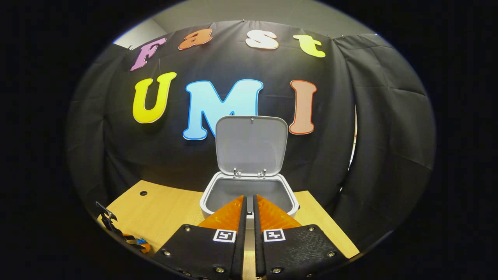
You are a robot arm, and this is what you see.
the lid width (m) ... 0.197
camera-to-lid distance (m) ... 0.329
